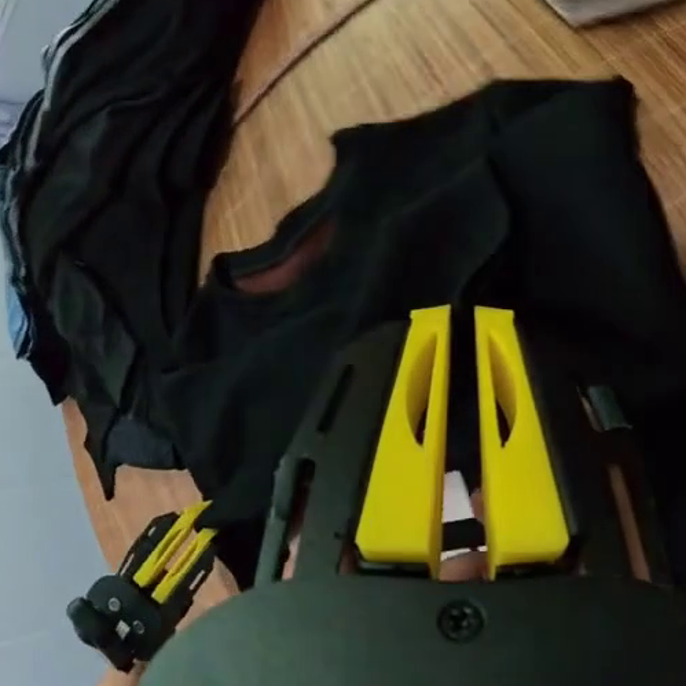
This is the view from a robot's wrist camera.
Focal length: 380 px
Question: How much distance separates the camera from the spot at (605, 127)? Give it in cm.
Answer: 12.8

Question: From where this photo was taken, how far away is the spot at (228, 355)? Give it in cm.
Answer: 34.8

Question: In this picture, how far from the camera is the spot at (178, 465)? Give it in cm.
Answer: 44.9

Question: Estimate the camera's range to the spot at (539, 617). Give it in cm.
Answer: 4.0

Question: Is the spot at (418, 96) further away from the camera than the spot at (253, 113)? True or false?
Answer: false

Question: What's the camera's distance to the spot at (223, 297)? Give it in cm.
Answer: 35.2

